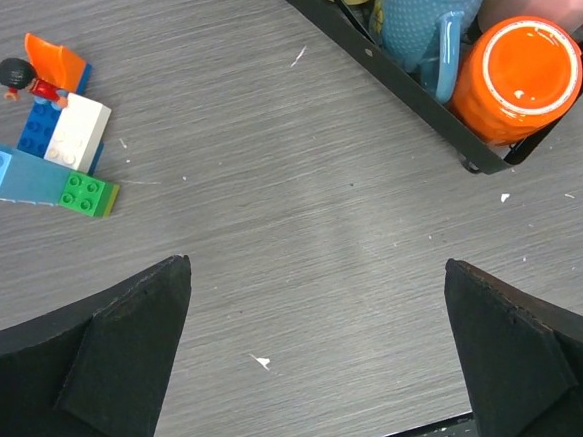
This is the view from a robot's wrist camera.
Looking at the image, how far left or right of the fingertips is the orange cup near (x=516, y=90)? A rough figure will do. Right: 14 cm
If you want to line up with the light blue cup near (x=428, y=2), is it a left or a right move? Right
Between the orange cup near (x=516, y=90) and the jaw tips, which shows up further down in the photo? The jaw tips
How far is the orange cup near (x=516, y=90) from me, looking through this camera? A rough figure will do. ~31 cm
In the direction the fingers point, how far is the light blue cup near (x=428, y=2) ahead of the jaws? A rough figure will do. ~23 cm
